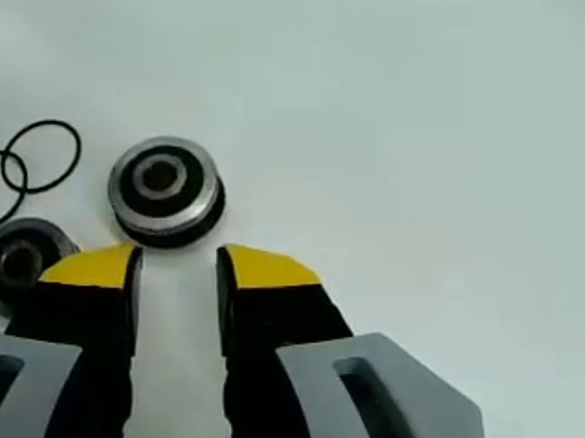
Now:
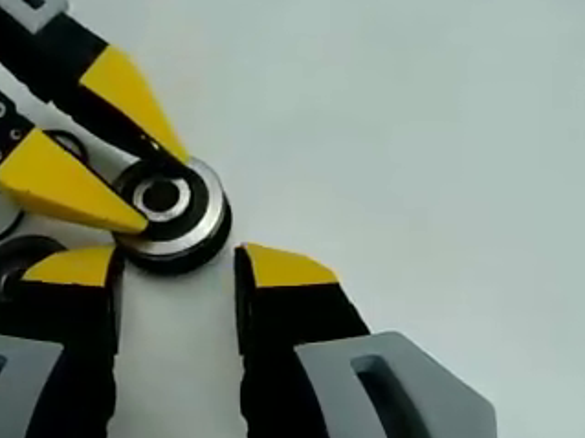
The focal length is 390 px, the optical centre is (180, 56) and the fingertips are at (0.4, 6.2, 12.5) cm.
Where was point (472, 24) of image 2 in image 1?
[461, 23]
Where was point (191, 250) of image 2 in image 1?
[184, 227]
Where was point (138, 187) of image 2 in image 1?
[138, 167]
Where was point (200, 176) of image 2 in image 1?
[194, 160]
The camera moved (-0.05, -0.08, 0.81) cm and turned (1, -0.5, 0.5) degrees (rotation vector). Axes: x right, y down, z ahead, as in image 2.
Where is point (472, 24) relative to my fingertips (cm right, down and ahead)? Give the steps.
In image 1: (461, 23)
Lens distortion: too large to triangulate
Depth by eye ≈ 20.0 cm
Right of the camera ≈ 18.9 cm
Down from the camera ≈ -2.1 cm
From the fingertips = (right, down, depth) − fingertips = (18.9, -2.1, 20.0) − (0.4, 6.2, 12.5) = (18.5, -8.3, 7.5) cm
Between the fingers? no
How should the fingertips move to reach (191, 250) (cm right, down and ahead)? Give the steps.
In image 1: (184, 227)
Lens distortion: too large to triangulate
Depth by eye ≈ 11.6 cm
Right of the camera ≈ 0.4 cm
Down from the camera ≈ 6.3 cm
From the fingertips = (right, down, depth) − fingertips = (0.4, 6.3, 11.6) − (0.4, 6.2, 12.5) = (0.0, 0.1, -0.9) cm
Between the fingers? yes
